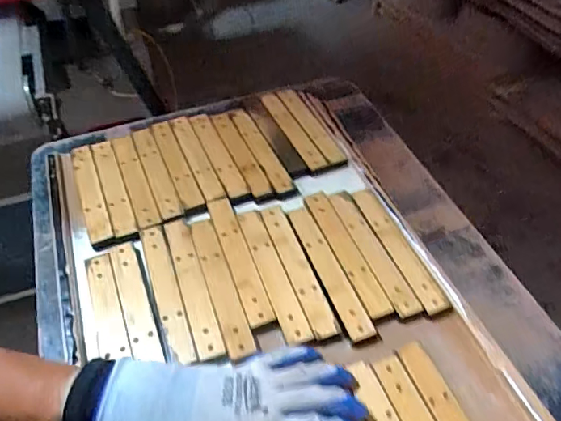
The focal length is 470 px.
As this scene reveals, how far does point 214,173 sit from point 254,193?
0.066 m

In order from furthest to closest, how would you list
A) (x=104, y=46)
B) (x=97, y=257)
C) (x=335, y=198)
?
(x=104, y=46) → (x=335, y=198) → (x=97, y=257)

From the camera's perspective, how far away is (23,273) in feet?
4.753

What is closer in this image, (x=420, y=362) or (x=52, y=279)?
(x=420, y=362)

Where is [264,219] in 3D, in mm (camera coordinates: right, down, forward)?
(-20, 11, 581)

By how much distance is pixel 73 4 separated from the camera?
1.199m

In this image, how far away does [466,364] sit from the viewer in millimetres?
459

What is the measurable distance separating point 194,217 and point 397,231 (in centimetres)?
25.4

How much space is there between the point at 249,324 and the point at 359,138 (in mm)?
506

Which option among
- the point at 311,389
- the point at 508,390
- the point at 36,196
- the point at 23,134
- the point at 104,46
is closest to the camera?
the point at 311,389

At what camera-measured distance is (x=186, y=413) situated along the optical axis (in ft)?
1.150

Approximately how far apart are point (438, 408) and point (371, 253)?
18.0cm

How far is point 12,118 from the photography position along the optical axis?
100.0 cm

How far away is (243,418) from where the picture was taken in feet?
1.166

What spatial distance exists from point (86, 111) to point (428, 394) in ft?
4.411

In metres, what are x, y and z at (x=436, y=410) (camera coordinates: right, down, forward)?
(0.142, 0.182, 0.426)

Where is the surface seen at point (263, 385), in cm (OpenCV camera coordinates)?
(-1.4, 14.4, 38.5)

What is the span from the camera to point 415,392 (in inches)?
17.19

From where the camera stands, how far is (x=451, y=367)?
458 millimetres

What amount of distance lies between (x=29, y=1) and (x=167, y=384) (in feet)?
4.308

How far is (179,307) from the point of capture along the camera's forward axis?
1.649ft

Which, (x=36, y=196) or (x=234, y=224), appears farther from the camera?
(x=36, y=196)

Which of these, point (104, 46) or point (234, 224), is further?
point (104, 46)
